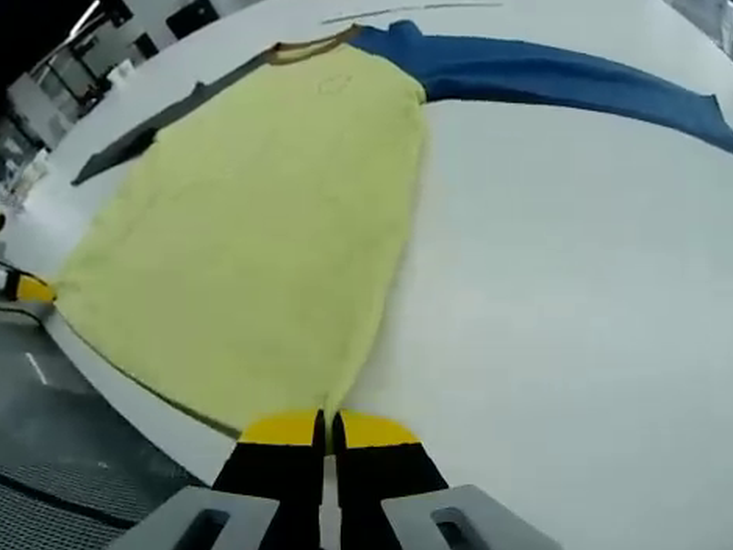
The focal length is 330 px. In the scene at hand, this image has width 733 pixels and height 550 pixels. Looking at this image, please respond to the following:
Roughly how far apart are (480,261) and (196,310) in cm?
15.7

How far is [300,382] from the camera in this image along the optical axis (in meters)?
0.133

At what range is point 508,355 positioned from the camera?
122mm

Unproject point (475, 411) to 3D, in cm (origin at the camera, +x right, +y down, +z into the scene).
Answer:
(4.3, 5.2, 11.4)

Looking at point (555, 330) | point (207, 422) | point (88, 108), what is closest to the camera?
point (555, 330)

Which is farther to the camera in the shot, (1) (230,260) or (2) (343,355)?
(1) (230,260)

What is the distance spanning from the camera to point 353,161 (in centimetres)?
19.9

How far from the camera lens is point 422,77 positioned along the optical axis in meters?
0.230

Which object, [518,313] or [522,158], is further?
[522,158]

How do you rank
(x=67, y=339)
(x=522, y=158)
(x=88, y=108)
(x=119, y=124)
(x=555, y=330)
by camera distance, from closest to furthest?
(x=555, y=330)
(x=522, y=158)
(x=67, y=339)
(x=119, y=124)
(x=88, y=108)

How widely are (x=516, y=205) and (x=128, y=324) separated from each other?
25.8 centimetres

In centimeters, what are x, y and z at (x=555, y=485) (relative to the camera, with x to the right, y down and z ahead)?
(7.3, 7.7, 9.0)

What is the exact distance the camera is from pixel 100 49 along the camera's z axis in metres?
3.247

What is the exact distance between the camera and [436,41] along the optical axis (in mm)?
264

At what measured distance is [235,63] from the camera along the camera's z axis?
1.407 ft

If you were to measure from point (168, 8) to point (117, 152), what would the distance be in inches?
114.07

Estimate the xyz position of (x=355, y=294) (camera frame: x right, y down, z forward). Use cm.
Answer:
(-0.5, 0.9, 14.6)

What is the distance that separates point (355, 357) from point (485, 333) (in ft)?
0.179

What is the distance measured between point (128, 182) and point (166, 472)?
335 millimetres

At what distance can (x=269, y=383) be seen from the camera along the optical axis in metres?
0.137

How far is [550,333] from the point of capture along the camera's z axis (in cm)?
12.0

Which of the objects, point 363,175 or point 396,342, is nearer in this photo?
point 396,342

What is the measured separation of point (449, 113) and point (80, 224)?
1.530 feet
